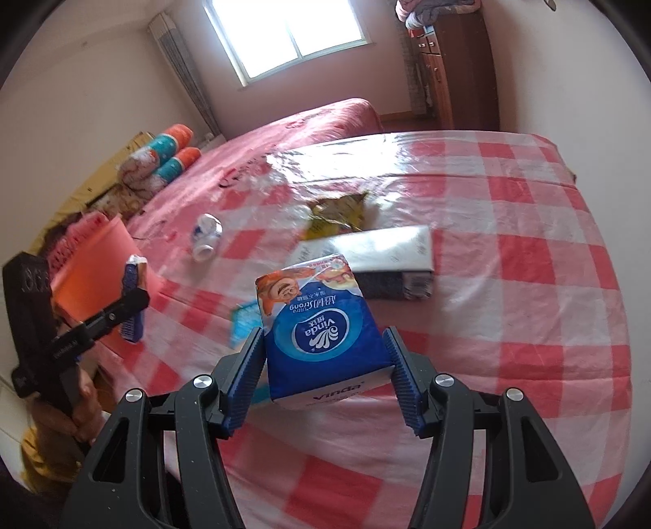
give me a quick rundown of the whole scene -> A black gripper is holding a blue tissue pack over a round table with a checked cover, and a few other items are lying on the table. Another gripper with a hand near it is at the left edge. Behind the table there's a pink-covered surface, some rolled towels, a dark wooden cabinet and a bright window.
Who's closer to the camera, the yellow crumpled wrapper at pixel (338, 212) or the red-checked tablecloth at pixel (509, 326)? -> The red-checked tablecloth
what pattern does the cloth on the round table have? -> It has a red and white checked pattern.
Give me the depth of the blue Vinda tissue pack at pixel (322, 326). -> 109 mm
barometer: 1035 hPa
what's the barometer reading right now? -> The barometer reads 1035 hPa.
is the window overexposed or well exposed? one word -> Overexposed
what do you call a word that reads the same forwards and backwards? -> It's called a palindrome.
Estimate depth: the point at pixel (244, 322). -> 206 mm
